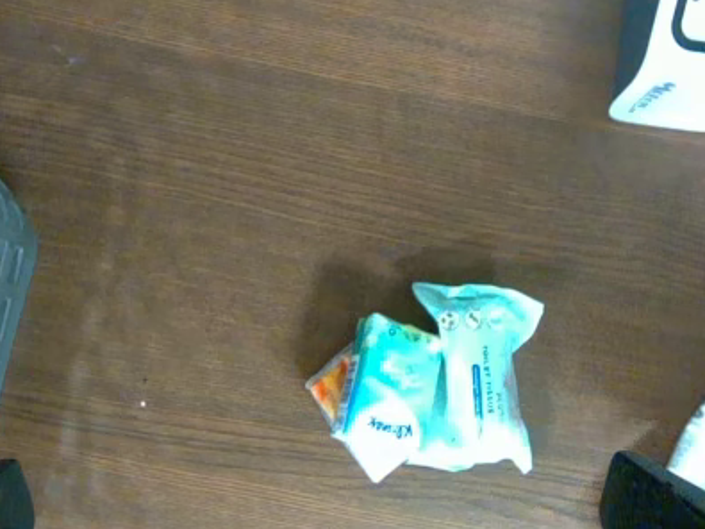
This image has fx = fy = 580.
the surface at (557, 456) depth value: 15.4 inches
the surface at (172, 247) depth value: 15.2 inches
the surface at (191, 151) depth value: 15.6 inches
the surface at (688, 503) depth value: 3.1 inches
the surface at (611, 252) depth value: 16.1 inches
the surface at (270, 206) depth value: 15.6 inches
